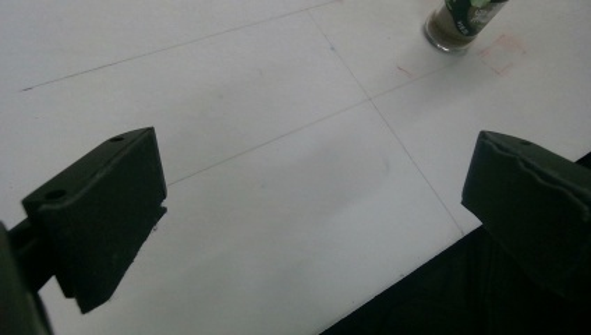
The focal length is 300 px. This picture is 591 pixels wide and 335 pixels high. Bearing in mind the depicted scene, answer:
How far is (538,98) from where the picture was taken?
23.8cm

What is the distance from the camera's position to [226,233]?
0.535 feet

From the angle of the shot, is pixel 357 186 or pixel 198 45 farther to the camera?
pixel 198 45

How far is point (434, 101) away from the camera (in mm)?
220

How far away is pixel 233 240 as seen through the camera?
0.16 meters

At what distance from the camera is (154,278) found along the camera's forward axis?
149 mm

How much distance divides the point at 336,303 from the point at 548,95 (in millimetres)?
237

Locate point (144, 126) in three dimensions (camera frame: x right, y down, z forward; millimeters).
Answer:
(-89, -24, 177)

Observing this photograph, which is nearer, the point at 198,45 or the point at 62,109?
the point at 62,109

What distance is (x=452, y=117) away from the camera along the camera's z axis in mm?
218

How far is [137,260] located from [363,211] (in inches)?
4.92

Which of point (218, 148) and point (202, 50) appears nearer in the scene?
point (218, 148)

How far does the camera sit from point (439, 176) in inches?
7.78

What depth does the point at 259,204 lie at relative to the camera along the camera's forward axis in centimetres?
17.2

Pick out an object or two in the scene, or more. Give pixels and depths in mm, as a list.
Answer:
- jar (464,23): 220 mm

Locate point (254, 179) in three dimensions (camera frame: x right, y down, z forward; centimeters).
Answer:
(-2.4, 0.7, 17.7)

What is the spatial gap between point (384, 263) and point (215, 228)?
0.315 feet

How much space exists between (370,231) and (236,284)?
0.08 meters
